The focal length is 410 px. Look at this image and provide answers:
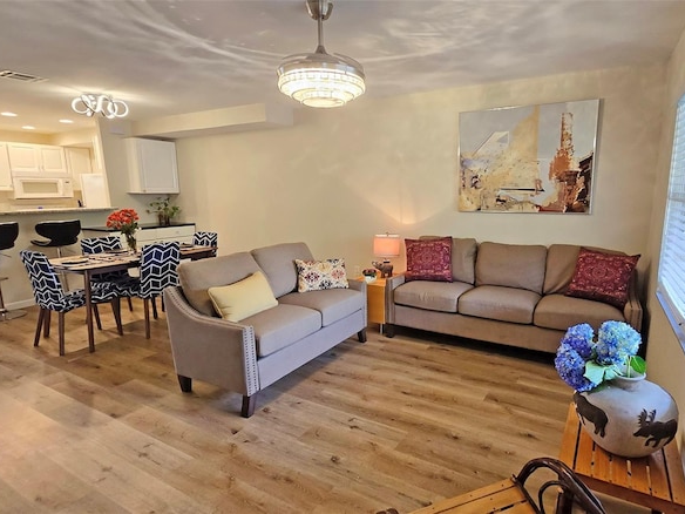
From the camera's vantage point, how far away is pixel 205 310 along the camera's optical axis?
9.34 ft

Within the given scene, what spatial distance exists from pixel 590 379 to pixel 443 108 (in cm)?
335

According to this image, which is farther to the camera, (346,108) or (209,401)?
(346,108)

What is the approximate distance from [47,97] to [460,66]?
4082mm

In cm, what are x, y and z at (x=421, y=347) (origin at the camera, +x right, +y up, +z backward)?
(70, -81, -362)

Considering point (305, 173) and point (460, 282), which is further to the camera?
point (305, 173)

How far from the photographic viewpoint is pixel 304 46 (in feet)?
9.23

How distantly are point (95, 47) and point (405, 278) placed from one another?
3.09 meters

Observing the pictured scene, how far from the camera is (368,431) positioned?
2.40 meters

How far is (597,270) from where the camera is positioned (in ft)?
10.5

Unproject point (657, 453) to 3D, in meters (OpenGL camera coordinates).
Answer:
(1.17, -0.73, -1.52)

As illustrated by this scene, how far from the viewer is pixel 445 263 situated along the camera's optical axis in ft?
12.8

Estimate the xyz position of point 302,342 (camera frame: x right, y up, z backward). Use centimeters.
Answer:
(-30, -62, -297)

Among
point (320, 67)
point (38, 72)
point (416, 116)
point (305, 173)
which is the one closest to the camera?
point (320, 67)

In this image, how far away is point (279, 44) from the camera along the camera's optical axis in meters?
2.75

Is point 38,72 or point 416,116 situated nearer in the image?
point 38,72

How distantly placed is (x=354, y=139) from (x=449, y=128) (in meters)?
1.12

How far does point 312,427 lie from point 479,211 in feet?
8.93

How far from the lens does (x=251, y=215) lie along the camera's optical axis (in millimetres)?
5758

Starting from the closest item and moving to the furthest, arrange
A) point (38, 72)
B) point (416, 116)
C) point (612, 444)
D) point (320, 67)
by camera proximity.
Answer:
point (612, 444) < point (320, 67) < point (38, 72) < point (416, 116)

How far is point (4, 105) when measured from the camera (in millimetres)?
4478

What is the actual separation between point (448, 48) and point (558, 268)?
2.05 metres

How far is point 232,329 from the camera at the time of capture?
99.1 inches
